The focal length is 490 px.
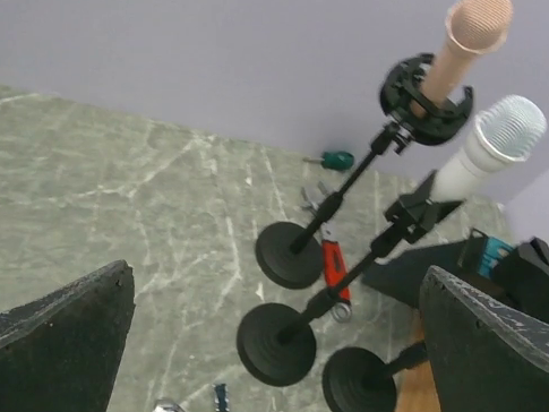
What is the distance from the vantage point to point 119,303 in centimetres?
13.7

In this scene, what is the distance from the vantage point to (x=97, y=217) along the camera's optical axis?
63.8 centimetres

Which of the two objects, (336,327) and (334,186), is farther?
(334,186)

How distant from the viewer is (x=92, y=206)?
0.644 m

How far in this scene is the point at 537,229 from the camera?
3.289 ft

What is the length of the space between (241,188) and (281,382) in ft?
1.004

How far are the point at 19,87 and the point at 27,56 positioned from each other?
0.183ft

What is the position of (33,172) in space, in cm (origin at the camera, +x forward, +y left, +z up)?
(63.8, 30.8, 4.2)

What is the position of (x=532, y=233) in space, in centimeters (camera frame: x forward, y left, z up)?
(101.3, -55.1, -5.9)

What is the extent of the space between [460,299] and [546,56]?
80.6 cm

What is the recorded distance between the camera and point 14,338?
8.7 centimetres

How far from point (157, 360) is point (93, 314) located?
476 millimetres

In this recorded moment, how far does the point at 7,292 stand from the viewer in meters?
0.539

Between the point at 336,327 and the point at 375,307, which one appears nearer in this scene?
the point at 336,327

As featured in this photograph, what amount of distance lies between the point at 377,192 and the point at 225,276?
0.375m

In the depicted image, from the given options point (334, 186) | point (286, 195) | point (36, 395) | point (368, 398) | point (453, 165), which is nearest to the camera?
point (36, 395)

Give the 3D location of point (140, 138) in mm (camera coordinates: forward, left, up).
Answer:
(745, 200, 101)

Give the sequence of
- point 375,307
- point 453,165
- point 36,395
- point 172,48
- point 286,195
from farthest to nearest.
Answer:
point 286,195, point 375,307, point 172,48, point 453,165, point 36,395

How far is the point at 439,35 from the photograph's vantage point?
0.718m

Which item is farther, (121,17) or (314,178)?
(314,178)

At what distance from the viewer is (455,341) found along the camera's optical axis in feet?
0.372

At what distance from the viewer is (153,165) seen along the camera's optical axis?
726 mm

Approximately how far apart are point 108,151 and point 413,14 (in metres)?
0.475
